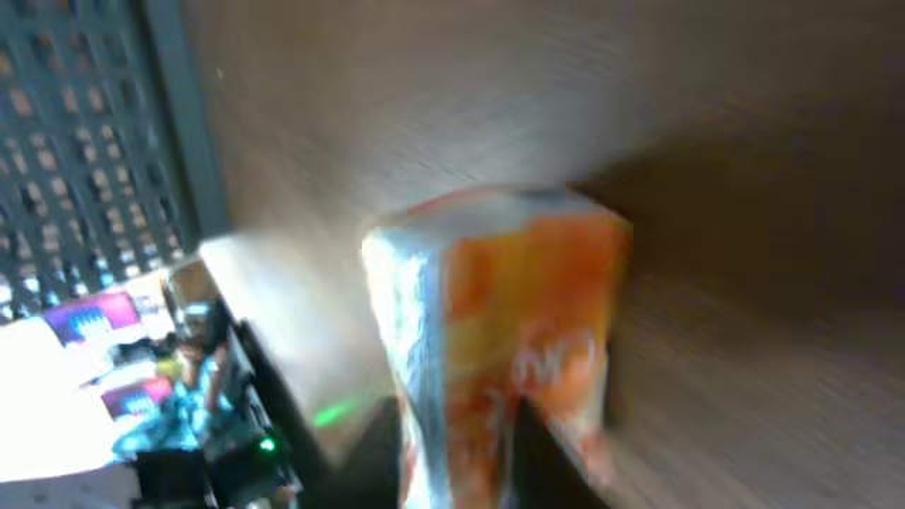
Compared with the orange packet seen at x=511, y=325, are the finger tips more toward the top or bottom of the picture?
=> The finger tips are nearer the bottom of the picture than the orange packet seen at x=511, y=325.
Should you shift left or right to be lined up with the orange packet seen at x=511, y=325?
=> Right, as far as I can tell.
